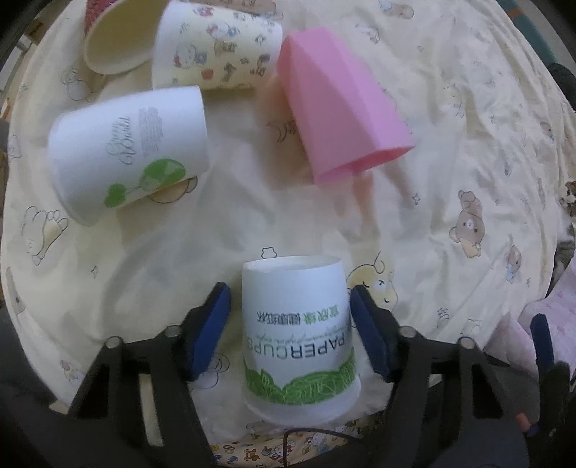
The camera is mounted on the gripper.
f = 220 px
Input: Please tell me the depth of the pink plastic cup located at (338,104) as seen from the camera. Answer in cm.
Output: approximately 9.5 cm
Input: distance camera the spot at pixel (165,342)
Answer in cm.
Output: approximately 6.7 cm
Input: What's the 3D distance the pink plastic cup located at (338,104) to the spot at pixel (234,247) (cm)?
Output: approximately 10.0 cm
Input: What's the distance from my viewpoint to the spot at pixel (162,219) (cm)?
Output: approximately 12.5 cm
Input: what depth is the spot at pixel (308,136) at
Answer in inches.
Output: approximately 4.4 in
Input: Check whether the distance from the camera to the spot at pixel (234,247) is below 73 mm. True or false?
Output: false
